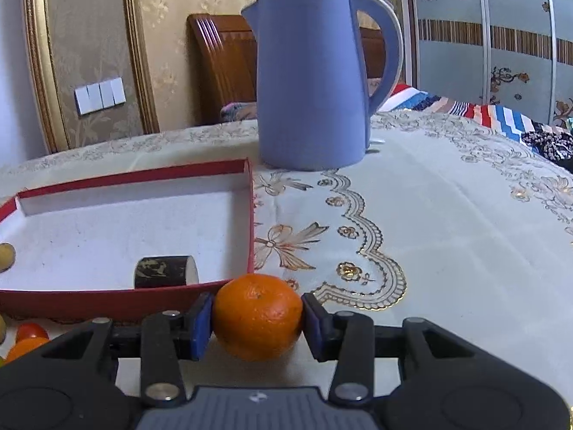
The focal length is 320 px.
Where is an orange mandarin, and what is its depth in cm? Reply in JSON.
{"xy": [257, 315], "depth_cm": 11.8}
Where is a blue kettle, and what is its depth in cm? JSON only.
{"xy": [320, 85], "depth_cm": 35.2}
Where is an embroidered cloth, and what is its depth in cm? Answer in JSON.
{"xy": [460, 227], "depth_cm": 24.8}
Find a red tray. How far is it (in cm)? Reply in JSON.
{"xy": [92, 294], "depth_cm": 17.2}
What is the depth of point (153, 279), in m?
0.183
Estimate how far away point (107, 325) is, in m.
0.085
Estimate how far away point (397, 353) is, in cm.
8.7
